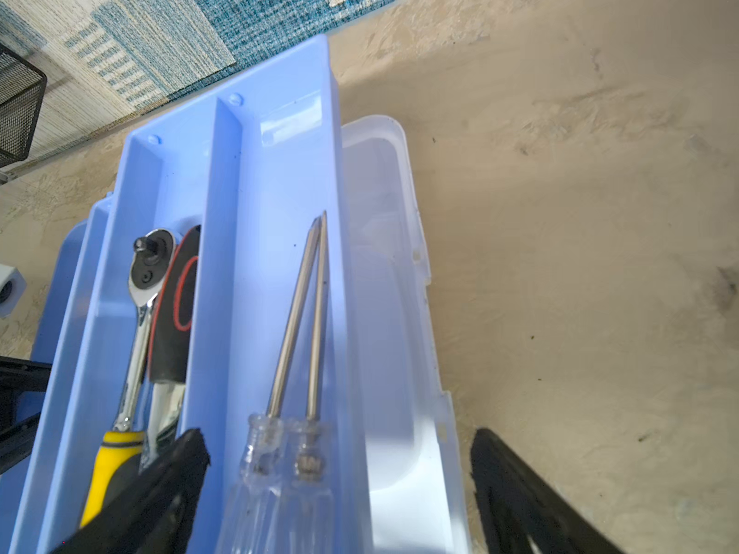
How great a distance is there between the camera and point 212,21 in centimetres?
35.3

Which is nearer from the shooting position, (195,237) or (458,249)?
(195,237)

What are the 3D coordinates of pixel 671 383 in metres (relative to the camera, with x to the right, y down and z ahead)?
(0.147, 0.049, 0.170)

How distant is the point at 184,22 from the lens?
351 millimetres

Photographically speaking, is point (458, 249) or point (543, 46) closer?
point (458, 249)

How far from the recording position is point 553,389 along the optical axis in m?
0.183

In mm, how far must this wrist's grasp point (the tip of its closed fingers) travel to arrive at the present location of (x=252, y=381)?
41

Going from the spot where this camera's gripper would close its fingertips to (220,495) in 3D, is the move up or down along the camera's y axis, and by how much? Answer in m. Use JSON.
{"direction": "down", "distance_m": 0.021}

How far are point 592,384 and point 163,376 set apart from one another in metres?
0.207

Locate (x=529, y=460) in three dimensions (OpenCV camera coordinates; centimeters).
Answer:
(8.4, 9.2, 17.7)

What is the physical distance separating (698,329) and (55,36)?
670 mm

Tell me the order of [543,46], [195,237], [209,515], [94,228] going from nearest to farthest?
[209,515] → [195,237] → [94,228] → [543,46]

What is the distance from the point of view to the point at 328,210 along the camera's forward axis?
107mm

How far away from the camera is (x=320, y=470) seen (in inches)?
3.75

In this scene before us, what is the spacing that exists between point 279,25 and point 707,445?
48.3 cm

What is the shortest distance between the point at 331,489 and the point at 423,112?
0.259 metres

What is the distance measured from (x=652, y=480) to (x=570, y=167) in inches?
6.46

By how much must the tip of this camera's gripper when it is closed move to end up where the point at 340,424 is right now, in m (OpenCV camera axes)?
(0.002, -0.011, -0.006)

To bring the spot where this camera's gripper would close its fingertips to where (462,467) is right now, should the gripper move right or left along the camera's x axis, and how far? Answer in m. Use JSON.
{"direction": "right", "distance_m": 0.063}

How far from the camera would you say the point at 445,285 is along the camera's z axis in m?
0.217

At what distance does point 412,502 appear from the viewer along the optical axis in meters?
0.183

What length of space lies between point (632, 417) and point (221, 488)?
0.193 metres

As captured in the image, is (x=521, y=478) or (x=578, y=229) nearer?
(x=521, y=478)

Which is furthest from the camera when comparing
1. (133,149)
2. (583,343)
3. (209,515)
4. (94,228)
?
(94,228)

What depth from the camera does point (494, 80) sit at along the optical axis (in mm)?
251

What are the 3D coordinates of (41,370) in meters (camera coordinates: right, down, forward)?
(-0.229, 0.061, 0.195)

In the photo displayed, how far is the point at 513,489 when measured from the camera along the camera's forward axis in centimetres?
7.7
